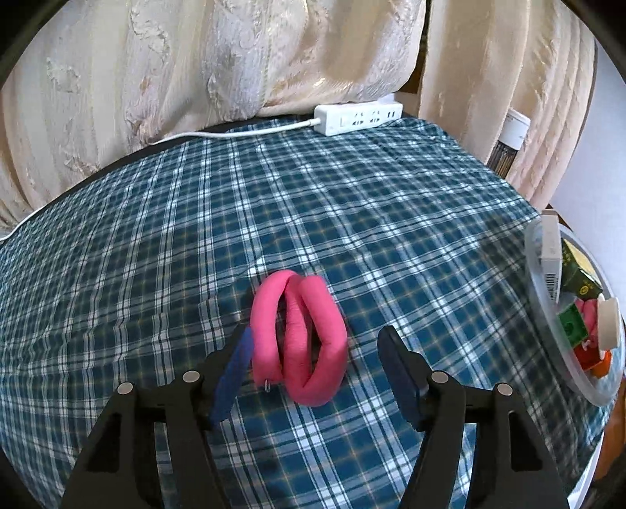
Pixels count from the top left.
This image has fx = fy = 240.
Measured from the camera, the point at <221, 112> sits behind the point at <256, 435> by 21 cm.
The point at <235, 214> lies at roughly 21 cm from the camera.
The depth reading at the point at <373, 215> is 21 cm.
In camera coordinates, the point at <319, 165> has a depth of 26 cm.
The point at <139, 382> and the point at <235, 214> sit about 16 cm from each other.
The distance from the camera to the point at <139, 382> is 11 cm.
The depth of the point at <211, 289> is 16 cm.
